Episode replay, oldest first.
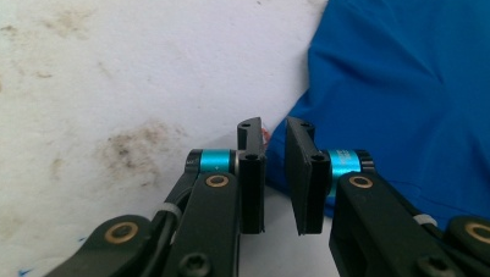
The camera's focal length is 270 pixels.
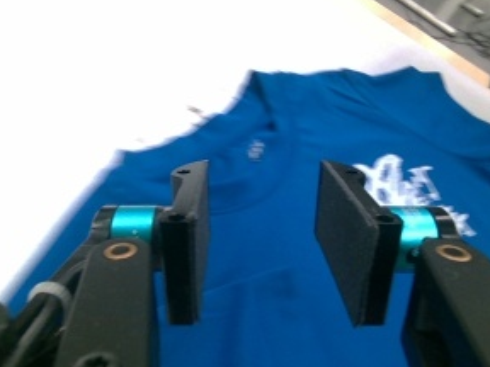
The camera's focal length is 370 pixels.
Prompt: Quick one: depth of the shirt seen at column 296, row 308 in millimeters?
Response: It's 172 millimetres away.

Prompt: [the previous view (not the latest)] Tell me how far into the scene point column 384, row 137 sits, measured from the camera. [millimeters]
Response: That's 138 millimetres.

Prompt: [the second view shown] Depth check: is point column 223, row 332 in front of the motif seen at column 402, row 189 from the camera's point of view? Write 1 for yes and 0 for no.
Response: 1

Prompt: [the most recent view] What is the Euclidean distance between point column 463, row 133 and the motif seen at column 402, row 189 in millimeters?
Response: About 114 millimetres, straight-line.

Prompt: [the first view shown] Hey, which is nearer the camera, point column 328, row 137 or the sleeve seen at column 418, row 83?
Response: point column 328, row 137

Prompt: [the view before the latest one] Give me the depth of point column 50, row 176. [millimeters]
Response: Point column 50, row 176 sits about 92 millimetres away.

